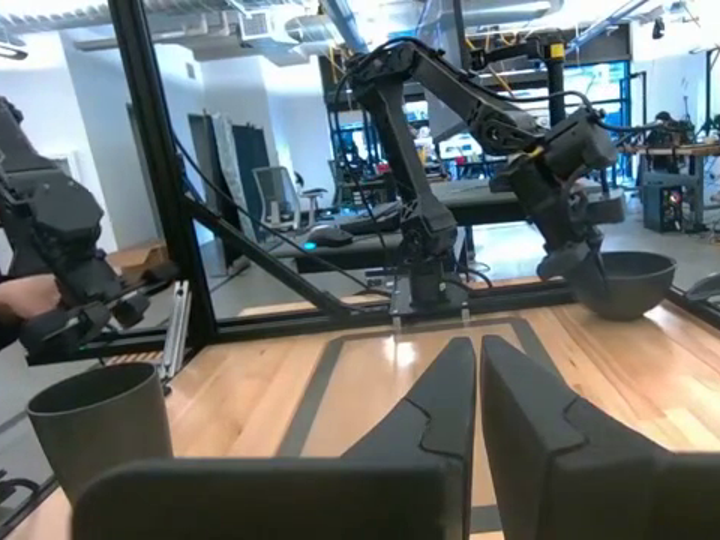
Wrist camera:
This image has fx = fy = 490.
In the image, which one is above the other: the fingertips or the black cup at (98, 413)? The fingertips.
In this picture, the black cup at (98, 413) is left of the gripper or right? Left.
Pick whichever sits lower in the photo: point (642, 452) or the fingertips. Point (642, 452).
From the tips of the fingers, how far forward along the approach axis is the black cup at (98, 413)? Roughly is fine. 16 centimetres.
